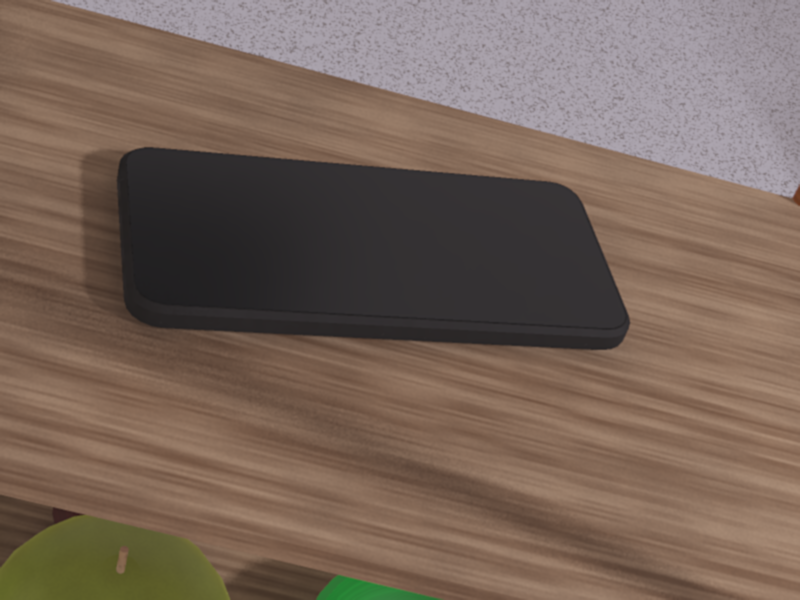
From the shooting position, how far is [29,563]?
17.35 inches

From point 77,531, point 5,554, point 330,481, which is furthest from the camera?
point 5,554

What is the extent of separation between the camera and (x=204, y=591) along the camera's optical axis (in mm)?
448

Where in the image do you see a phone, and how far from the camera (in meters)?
(360, 252), 0.405 meters

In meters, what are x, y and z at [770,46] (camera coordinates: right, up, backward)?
(0.589, 0.403, -2.315)

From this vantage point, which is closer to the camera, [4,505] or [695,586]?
[695,586]

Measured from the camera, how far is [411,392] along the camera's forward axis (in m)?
0.381

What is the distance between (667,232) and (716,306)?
1.34 inches

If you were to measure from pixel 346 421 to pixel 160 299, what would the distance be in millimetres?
57

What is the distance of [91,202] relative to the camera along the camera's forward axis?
1.330 ft

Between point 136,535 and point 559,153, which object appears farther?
point 559,153

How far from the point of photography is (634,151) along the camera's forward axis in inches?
78.44

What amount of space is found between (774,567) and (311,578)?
223mm

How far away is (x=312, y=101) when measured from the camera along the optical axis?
46.8cm

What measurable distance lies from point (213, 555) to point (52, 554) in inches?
4.30

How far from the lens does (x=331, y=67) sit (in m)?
1.962

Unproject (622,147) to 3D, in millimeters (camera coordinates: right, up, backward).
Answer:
(304, 209, -1992)

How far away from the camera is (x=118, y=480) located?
336 mm
